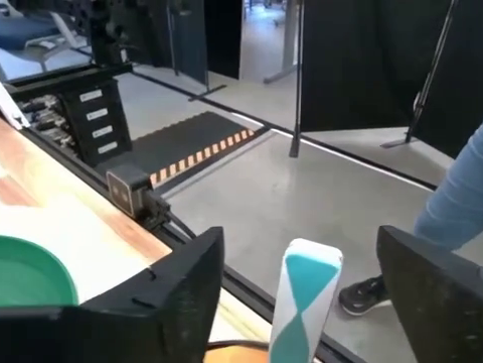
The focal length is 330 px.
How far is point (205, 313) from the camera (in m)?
0.085
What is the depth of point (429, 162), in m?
2.092
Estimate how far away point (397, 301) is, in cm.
9.3
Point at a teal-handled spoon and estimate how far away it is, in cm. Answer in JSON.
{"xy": [305, 295], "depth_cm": 8.2}
